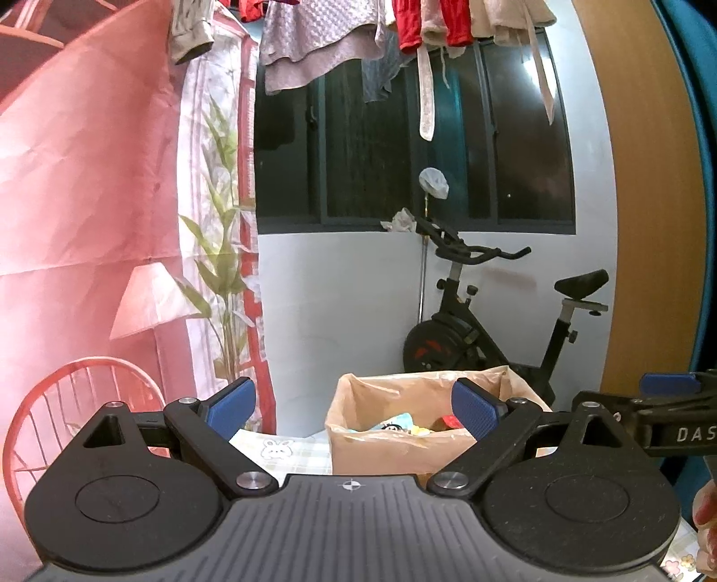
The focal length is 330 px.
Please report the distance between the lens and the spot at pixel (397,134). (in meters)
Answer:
1.9
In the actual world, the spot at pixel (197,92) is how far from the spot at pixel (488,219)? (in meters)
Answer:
1.6
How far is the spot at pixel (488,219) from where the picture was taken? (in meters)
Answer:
1.7
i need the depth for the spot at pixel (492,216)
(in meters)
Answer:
1.7
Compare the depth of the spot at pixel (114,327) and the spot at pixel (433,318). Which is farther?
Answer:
spot at pixel (433,318)
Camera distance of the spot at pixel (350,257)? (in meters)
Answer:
1.6
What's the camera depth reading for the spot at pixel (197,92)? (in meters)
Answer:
0.6
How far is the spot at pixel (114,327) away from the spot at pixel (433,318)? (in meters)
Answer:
1.4
